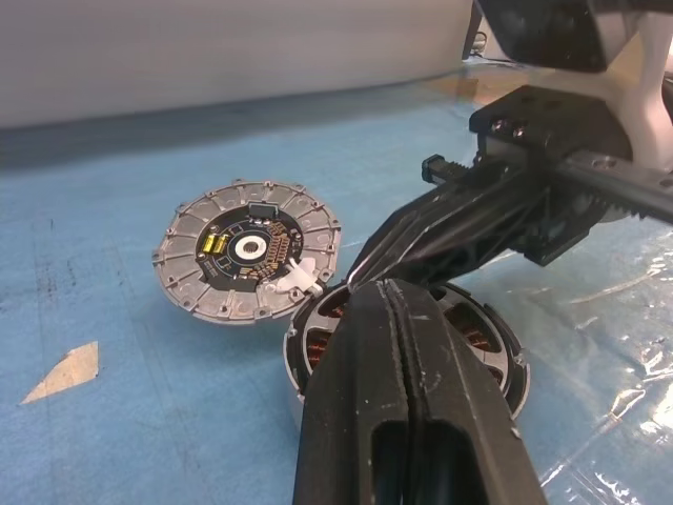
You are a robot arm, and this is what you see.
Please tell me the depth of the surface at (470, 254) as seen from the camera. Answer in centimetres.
14.2 cm.
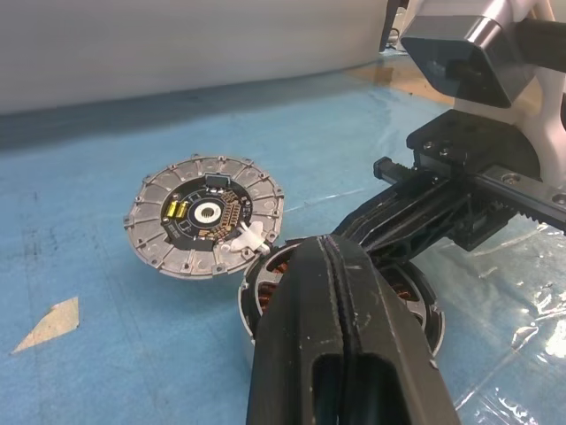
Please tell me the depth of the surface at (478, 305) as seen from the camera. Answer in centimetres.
20.2 cm.
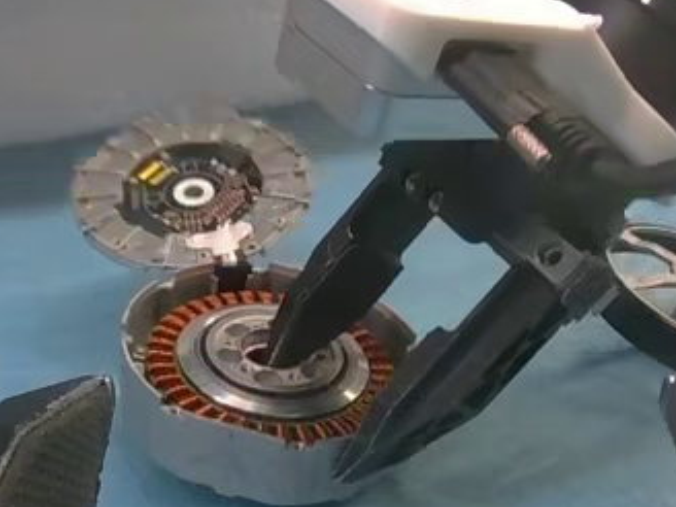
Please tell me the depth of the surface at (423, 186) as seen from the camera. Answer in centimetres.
21.9 cm.
